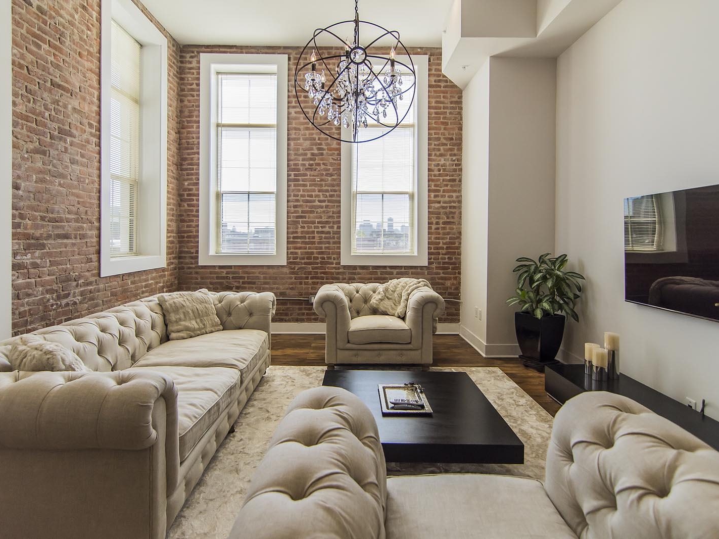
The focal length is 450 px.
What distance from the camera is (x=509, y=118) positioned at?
15.9 feet

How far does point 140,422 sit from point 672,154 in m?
3.52

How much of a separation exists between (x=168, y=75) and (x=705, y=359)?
609 cm

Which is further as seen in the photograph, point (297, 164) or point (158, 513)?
point (297, 164)

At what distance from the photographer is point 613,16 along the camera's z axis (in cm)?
372

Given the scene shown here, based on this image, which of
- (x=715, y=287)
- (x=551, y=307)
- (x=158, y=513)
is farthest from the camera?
(x=551, y=307)

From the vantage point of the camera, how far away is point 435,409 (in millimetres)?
2657

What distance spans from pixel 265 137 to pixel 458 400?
15.0 ft

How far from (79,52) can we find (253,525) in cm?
437

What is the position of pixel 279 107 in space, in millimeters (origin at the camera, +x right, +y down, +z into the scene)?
(-1068, -2158, 5921)

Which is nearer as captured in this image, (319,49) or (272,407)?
(272,407)

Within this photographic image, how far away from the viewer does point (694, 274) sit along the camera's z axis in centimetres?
272

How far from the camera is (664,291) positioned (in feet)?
9.86

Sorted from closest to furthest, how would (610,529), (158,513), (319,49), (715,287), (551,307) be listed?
(610,529) < (158,513) < (715,287) < (551,307) < (319,49)

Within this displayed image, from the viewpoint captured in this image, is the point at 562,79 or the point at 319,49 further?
the point at 319,49

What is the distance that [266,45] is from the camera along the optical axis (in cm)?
590

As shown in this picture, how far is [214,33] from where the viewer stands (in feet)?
18.3

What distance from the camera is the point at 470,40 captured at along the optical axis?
175 inches

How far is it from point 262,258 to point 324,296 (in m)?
1.94

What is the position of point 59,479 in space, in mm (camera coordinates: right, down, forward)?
(-1084, 760, 1613)

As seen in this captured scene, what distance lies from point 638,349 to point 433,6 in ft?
13.3

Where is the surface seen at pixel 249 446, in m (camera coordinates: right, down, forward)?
(-0.69, 1.10, 2.77)

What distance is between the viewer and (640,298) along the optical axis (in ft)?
10.7
